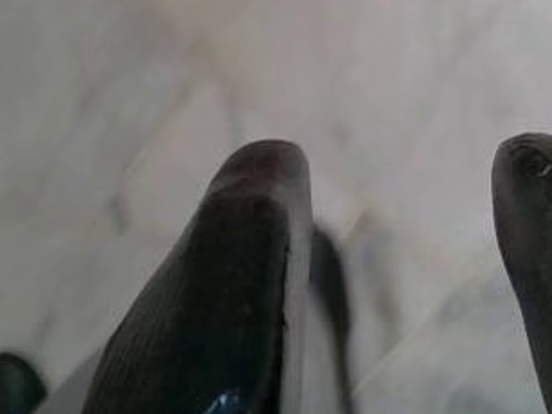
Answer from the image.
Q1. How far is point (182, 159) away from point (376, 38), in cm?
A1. 21.1 cm

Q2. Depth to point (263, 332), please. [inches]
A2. 2.4 in

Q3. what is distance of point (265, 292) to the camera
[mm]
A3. 65 mm

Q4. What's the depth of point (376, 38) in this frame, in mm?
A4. 651 mm

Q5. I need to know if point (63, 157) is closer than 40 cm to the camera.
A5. no

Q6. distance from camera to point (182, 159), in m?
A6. 0.681 m

